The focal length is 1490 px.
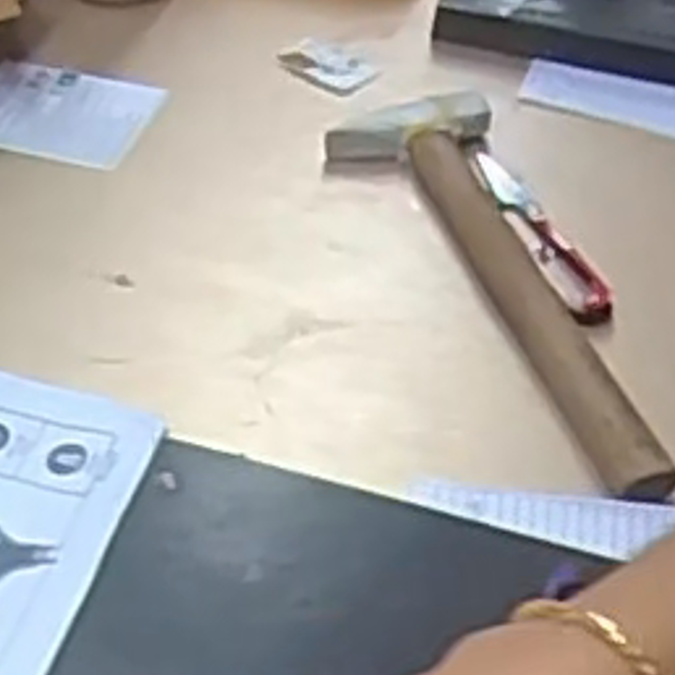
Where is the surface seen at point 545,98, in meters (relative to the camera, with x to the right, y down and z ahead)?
(0.107, -0.123, 0.774)

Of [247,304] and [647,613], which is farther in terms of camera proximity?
[247,304]

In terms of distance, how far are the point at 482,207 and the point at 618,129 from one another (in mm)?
100

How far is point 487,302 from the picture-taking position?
66.5 cm

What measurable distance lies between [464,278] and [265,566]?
19.3 cm

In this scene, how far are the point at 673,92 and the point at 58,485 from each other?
39.2cm

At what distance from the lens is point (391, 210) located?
70.6 cm

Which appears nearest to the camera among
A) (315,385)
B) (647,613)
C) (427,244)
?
(647,613)

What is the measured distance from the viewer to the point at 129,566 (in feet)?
1.749

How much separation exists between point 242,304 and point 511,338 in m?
0.117

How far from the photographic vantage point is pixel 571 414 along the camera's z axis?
622mm

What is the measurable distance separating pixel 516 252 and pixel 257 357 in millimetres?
137

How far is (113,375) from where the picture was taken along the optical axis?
24.68 inches

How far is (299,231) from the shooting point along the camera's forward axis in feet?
2.267

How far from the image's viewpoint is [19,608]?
534mm

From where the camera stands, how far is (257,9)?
0.828m

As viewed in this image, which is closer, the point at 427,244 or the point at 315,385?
the point at 315,385

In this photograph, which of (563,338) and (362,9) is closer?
(563,338)

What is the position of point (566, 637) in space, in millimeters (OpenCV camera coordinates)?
(54, 71, 368)

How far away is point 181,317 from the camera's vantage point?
2.135 ft

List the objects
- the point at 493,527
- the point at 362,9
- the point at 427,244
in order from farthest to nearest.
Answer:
the point at 362,9 > the point at 427,244 > the point at 493,527

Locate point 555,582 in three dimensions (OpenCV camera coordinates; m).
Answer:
(0.074, 0.084, 0.529)

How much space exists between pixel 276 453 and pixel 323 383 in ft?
0.145
